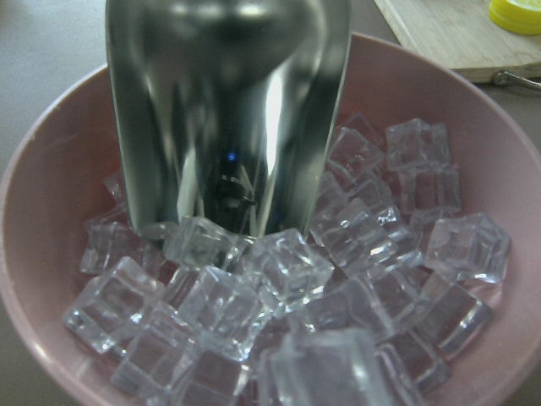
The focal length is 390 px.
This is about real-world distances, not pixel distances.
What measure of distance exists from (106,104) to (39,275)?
89 mm

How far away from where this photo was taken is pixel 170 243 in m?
0.171

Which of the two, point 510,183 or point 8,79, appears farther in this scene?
point 8,79

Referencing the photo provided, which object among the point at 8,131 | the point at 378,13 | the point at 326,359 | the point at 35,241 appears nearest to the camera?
the point at 326,359

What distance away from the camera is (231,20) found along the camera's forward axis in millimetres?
168

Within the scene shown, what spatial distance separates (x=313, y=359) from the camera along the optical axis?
0.385ft

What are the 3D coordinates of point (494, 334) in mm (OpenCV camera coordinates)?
(81, 47, 141)

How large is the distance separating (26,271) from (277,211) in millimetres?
102

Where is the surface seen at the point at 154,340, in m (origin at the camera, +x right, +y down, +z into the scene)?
(-0.041, 0.047, 0.137)

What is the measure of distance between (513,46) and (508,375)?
0.338 m

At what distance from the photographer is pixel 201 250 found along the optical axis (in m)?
0.168

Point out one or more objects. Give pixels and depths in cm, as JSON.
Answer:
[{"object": "pink bowl", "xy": [51, 177], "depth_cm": 18.1}, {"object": "scoop", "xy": [227, 109], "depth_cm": 17.4}]

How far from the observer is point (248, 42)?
6.67 inches

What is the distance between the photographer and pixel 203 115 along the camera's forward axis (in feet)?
0.573

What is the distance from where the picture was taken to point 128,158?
0.578 feet

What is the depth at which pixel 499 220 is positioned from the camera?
0.183 metres

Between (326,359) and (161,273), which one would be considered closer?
(326,359)

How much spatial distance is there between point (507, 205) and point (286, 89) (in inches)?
4.51
